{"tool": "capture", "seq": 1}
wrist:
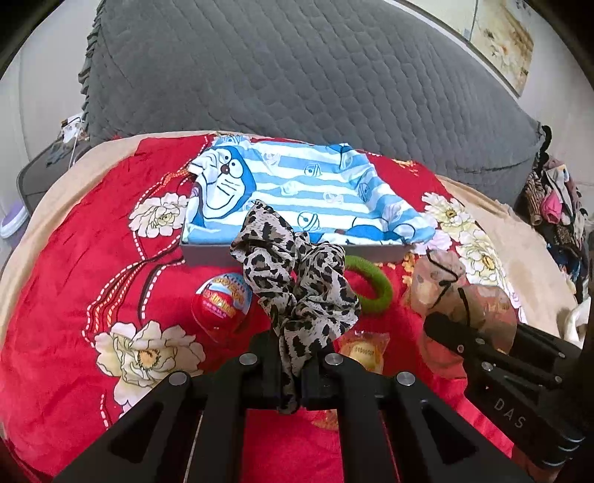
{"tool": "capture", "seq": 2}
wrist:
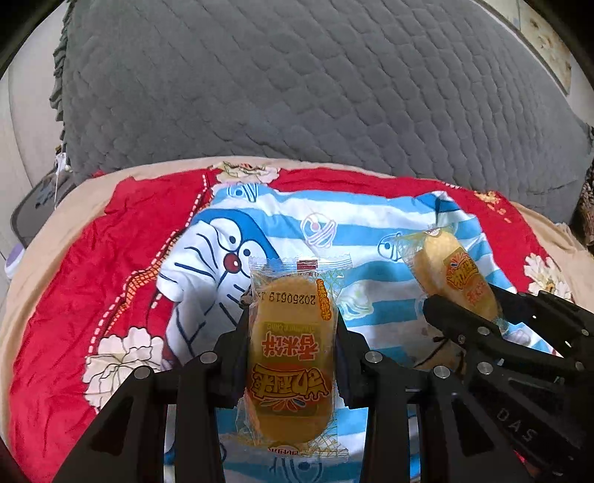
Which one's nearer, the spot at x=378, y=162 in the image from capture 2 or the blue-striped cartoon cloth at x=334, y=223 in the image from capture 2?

the blue-striped cartoon cloth at x=334, y=223 in the image from capture 2

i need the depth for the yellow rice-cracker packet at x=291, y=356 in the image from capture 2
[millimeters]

88 millimeters

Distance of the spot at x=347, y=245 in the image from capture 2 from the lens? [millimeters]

225 millimeters

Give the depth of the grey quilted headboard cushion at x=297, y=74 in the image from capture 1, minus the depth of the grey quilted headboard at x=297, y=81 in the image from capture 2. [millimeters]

163 millimeters

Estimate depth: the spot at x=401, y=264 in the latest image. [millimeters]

226 millimeters

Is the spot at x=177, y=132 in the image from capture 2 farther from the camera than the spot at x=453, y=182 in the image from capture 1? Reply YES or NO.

NO

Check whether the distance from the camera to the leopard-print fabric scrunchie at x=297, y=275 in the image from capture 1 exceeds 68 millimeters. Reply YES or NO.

YES

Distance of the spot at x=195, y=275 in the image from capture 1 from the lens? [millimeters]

241 millimeters

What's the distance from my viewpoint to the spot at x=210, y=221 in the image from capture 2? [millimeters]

201 millimeters

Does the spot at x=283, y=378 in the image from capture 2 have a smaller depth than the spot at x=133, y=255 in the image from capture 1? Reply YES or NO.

YES

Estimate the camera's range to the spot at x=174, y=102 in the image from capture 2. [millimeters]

317 millimeters

